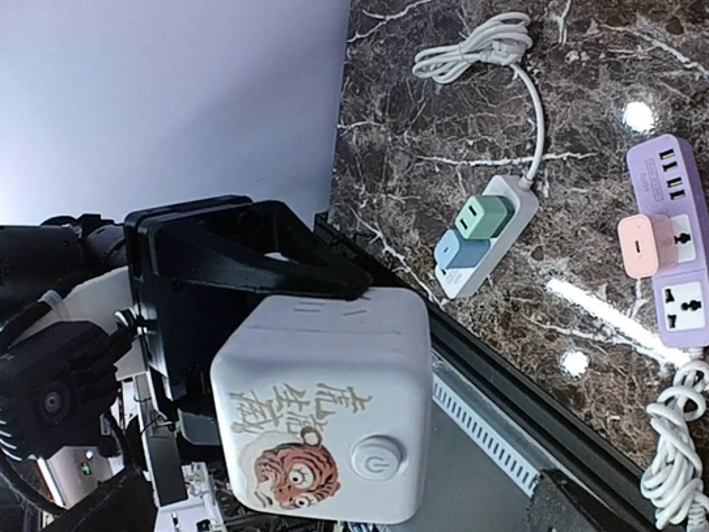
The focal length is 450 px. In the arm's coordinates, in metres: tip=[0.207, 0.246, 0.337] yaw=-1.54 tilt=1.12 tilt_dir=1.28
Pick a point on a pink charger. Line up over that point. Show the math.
Pink charger: at (646, 235)
Where the gripper would land: (428, 471)
Offset right in the image ≈ -0.060 m, ignoring height (the point only appears right of the landing spot because of the viewpoint)
Offset up in the image ≈ 0.049 m
Image right, in the arm's axes = (cos(yaw), sin(yaw)) = (cos(-1.54), sin(-1.54)) = (0.031, -1.000)
Image up, in the arm's axes = (-sin(yaw), cos(yaw)) = (1.000, 0.031)
Move = offset right × image right + offset up × image up = -0.060 × (0.031, -1.000) + 0.049 × (1.000, 0.031) = (0.047, 0.062) m
Goal = tip + move = (0.207, 0.246) + (0.047, 0.062) = (0.254, 0.308) m
Distance to move = √(0.047² + 0.062²) = 0.078 m
Already lined up (within 0.02 m)? 0.078 ≥ 0.02, so no
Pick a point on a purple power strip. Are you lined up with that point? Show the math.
Purple power strip: at (661, 164)
Where the gripper would land: (428, 471)
Offset right in the image ≈ -0.066 m, ignoring height (the point only appears right of the landing spot because of the viewpoint)
Offset up in the image ≈ 0.101 m
Image right, in the arm's axes = (cos(yaw), sin(yaw)) = (cos(-1.54), sin(-1.54)) = (0.031, -1.000)
Image up, in the arm's axes = (-sin(yaw), cos(yaw)) = (1.000, 0.031)
Move = offset right × image right + offset up × image up = -0.066 × (0.031, -1.000) + 0.101 × (1.000, 0.031) = (0.099, 0.069) m
Goal = tip + move = (0.207, 0.246) + (0.099, 0.069) = (0.306, 0.315) m
Distance to move = √(0.099² + 0.069²) = 0.121 m
Lined up (within 0.02 m)? 0.121 ≥ 0.02, so no
